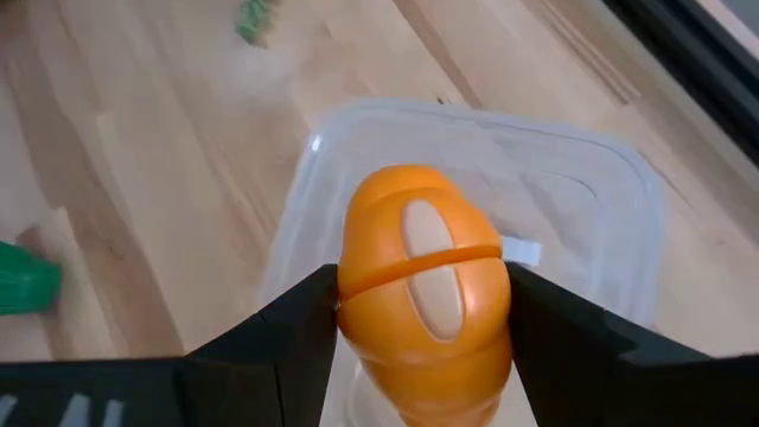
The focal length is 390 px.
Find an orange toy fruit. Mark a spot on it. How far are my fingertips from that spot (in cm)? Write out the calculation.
Where the fingertips would meet: pixel (424, 280), depth ≈ 10.9 cm
Orange toy fruit: pixel (422, 276), depth ≈ 8.0 cm
Ahead = object depth - fingertip depth = 8.0 - 10.9 = -2.9 cm
Right of the fingertips ≈ -0.3 cm
Down from the fingertips ≈ -0.6 cm
Straight-line distance = √(ahead² + right² + down²) = √((-2.9)² + (-0.3)² + (-0.6)²) = 3.0 cm
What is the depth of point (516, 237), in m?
0.207
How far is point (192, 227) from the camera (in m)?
0.244
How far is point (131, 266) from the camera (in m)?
0.247
